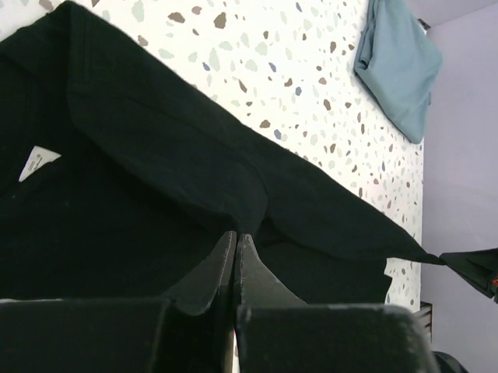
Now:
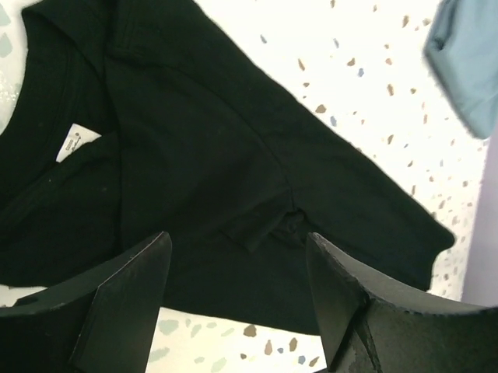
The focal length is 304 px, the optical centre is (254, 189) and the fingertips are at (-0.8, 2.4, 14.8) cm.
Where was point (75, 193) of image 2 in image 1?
[38, 208]
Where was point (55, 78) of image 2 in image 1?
[16, 107]
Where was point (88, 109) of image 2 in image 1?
[48, 133]
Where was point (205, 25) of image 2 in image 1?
[153, 62]
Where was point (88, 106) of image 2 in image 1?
[48, 130]
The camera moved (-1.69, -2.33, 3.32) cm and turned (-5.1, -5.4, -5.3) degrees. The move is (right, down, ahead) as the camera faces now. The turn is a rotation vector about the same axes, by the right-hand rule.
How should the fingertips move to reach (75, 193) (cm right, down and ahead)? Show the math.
Match in image 1: (38, 208)
Lens distortion: small
With the camera's turn undone = (38, 208) rotated by (5.1, 5.4, 5.3) degrees = (79, 163)
Parallax in y = 163 - 193 = -30 px
Pixels from centre = 163 - 189 = -26 px
Depth = (focal length * move down - pixels from centre * move ahead) / parallax = (304 * (-2.33) - (-26) * 3.32) / (-30) = (-708.32 - (-86.32)) / (-30) = -622 / (-30) = 20.7 cm
Right of the camera = (x - centre x) * depth / focal length = (75 - 254) * 20.7 / 304 = -12.2 cm
Down from the camera = (y - centre y) * depth / focal length = (193 - 189) * 20.7 / 304 = 0.3 cm
Offset = (right, down, depth) - fingertips = (-12.2, 0.3, 20.7) - (-0.8, 2.4, 14.8) = (-11.4, -2.1, 5.9) cm
Between the fingers? no
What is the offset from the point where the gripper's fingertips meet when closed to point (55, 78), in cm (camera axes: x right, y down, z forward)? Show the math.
Match in image 1: (16, 107)
Lens distortion: small
With the camera's turn undone = (16, 107) rotated by (5.1, 5.4, 5.3) degrees = (62, 64)
Parallax in y = 64 - 78 = -14 px
Pixels from centre = 64 - 189 = -125 px
Depth = (focal length * move down - pixels from centre * move ahead) / parallax = (304 * (-2.33) - (-125) * 3.32) / (-14) = (-708.32 - (-415)) / (-14) = -293.32 / (-14) = 21.0 cm
Right of the camera = (x - centre x) * depth / focal length = (55 - 254) * 21.0 / 304 = -13.7 cm
Down from the camera = (y - centre y) * depth / focal length = (78 - 189) * 21.0 / 304 = -7.7 cm
Offset = (right, down, depth) - fingertips = (-13.7, -7.7, 21.0) - (-0.8, 2.4, 14.8) = (-12.9, -10.1, 6.2) cm
Between the fingers? no
